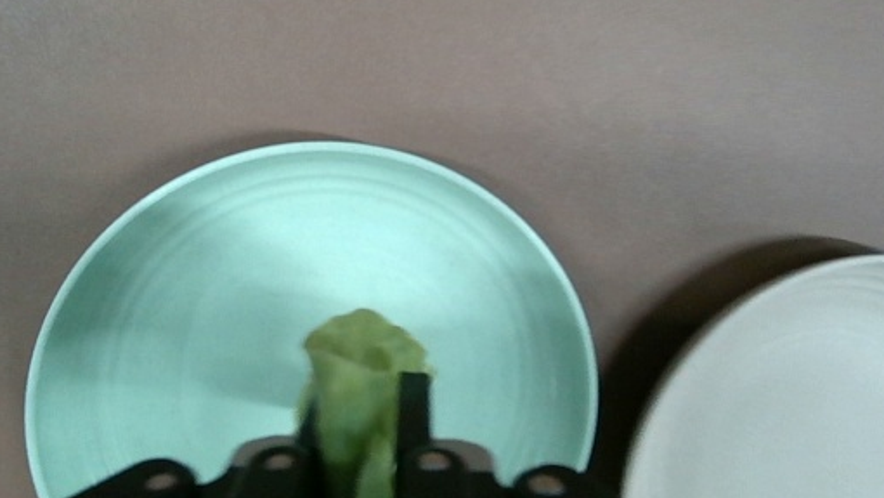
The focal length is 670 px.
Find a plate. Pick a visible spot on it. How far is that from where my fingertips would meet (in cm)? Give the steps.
Where the fingertips would meet: at (374, 431), depth: about 16.4 cm
Plate: at (170, 353), depth: about 24.6 cm
Forward = object depth - fingertip depth = 24.6 - 16.4 = 8.2 cm
Right of the fingertips: about -8.0 cm
Down from the fingertips: about 0.2 cm
Straight-line distance = sqrt(forward^2 + right^2 + down^2) = sqrt(8.2^2 + (-8.0)^2 + 0.2^2) = 11.5 cm
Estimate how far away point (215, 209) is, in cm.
23.4
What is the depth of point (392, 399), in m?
0.134
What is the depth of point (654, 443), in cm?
27.3
